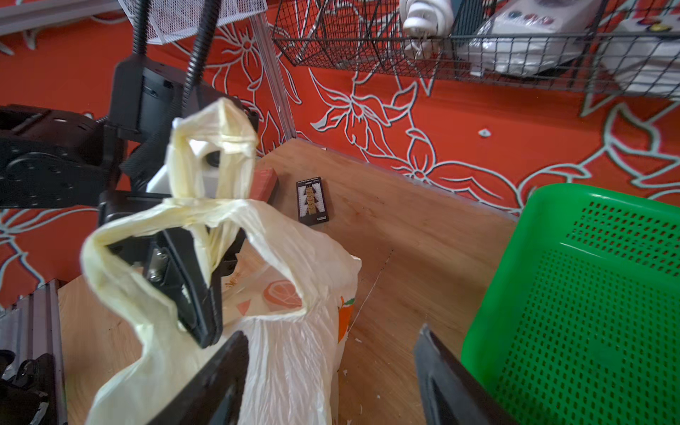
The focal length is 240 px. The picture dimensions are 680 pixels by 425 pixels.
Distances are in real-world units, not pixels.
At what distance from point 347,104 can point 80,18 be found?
1.839 ft

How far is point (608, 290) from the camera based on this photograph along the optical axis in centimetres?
34.6

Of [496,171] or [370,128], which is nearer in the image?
[496,171]

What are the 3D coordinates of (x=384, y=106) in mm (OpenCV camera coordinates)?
(123, -225, 567)

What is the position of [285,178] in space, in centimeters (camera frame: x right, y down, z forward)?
(-13.8, -7.8, 69.3)

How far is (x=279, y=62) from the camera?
2.437ft

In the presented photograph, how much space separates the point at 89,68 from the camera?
0.49m

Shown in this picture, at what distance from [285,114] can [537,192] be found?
74.0cm

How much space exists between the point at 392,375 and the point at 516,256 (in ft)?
0.72

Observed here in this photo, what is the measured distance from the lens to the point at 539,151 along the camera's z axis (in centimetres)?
40.7

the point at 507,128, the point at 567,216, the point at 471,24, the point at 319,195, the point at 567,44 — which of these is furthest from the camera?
the point at 319,195

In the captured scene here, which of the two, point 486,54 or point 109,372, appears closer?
point 486,54

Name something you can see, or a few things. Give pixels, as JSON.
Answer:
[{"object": "knot", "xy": [195, 209]}]

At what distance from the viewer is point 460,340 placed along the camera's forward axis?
1.108 ft

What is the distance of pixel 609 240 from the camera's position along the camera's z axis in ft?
1.19

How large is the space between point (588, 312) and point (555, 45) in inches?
13.11

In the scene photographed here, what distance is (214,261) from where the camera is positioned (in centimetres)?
15.2

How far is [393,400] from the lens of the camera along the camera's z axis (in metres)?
0.30
